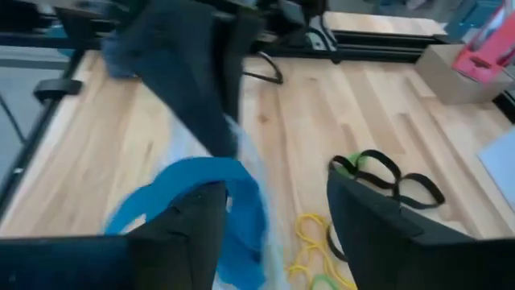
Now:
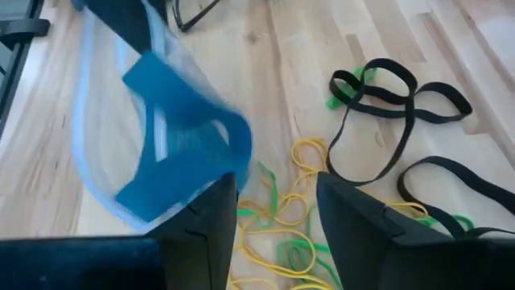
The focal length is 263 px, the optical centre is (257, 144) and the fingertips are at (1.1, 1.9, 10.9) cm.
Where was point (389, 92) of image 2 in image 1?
[378, 178]
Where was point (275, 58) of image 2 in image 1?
[282, 138]
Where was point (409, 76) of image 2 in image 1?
[394, 166]
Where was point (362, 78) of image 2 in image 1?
[356, 164]
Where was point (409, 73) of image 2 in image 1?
[393, 163]
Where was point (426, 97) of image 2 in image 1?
[409, 185]
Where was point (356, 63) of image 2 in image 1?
[350, 150]
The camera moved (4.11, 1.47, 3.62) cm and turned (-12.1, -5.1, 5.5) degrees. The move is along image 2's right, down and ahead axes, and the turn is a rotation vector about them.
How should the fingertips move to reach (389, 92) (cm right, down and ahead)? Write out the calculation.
Match in image 1: (378, 178)
Lens distortion: small
Corrected for the turn = (378, 178) rotated by (12.1, 5.1, -5.5) degrees = (408, 109)
Parallax in x = 408 - 389 = 19 px
Pixels from centre = 408 - 257 = 151 px
Depth = (focal length * move right - pixels from centre * move ahead) / parallax = (263 * 4.11 - 151 * 3.62) / 19 = (1080.93 - 546.62) / 19 = 534.31 / 19 = 28.1 cm
Right of the camera = (x - centre x) * depth / focal length = (389 - 257) * 28.1 / 263 = 14.1 cm
Down from the camera = (y - centre y) * depth / focal length = (92 - 144) * 28.1 / 263 = -5.6 cm
From the fingertips = (right, down, depth) - fingertips = (14.1, -5.6, 28.1) - (1.1, 1.9, 10.9) = (13.0, -7.5, 17.2) cm
Between the fingers? no
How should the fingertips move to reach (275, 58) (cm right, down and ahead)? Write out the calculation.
Match in image 1: (282, 138)
Lens distortion: small
Corrected for the turn = (282, 138) rotated by (12.1, 5.1, -5.5) degrees = (304, 77)
Parallax in x = 304 - 275 = 29 px
Pixels from centre = 304 - 257 = 47 px
Depth = (focal length * move right - pixels from centre * move ahead) / parallax = (263 * 4.11 - 47 * 3.62) / 29 = (1080.93 - 170.14) / 29 = 910.79 / 29 = 31.4 cm
Right of the camera = (x - centre x) * depth / focal length = (275 - 257) * 31.4 / 263 = 2.1 cm
Down from the camera = (y - centre y) * depth / focal length = (58 - 144) * 31.4 / 263 = -10.3 cm
From the fingertips = (right, down, depth) - fingertips = (2.1, -10.3, 31.4) - (1.1, 1.9, 10.9) = (1.0, -12.2, 20.5) cm
Between the fingers? no
